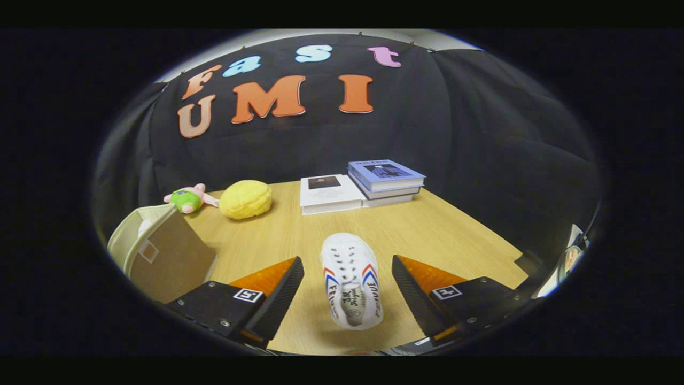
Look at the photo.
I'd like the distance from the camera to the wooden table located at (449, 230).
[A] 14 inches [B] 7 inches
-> [A] 14 inches
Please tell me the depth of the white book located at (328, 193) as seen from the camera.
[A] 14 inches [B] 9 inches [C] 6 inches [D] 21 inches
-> [D] 21 inches
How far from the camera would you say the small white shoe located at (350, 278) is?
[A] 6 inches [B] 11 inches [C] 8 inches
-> [C] 8 inches
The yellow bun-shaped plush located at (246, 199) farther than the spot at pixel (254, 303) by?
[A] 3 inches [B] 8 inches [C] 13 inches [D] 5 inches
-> [C] 13 inches
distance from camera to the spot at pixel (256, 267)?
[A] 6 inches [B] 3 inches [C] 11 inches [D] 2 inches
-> [C] 11 inches
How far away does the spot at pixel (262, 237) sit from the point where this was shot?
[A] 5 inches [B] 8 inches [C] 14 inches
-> [C] 14 inches
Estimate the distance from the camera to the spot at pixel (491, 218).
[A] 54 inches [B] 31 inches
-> [B] 31 inches
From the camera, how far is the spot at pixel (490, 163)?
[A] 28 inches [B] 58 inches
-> [A] 28 inches
